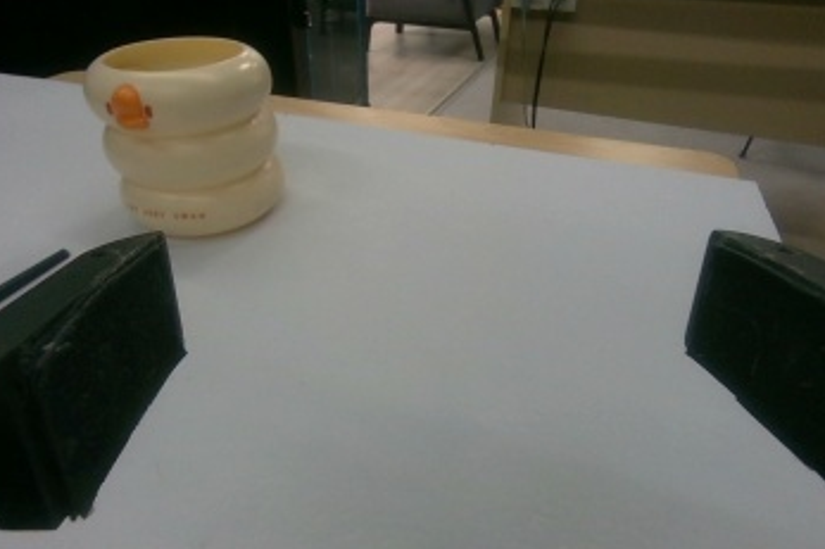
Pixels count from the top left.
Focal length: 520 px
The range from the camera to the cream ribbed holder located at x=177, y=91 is 0.265 meters.
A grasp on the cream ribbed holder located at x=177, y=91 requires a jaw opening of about 0.097 meters.
